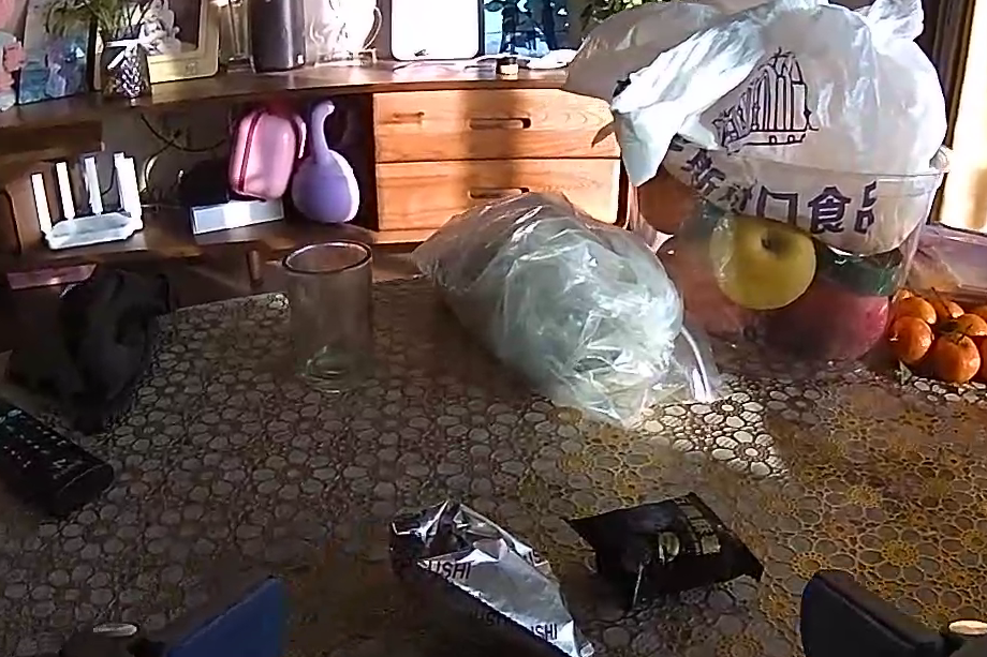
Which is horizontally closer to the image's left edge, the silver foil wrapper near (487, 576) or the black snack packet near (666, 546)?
the silver foil wrapper
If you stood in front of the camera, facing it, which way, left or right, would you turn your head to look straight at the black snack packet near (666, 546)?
left
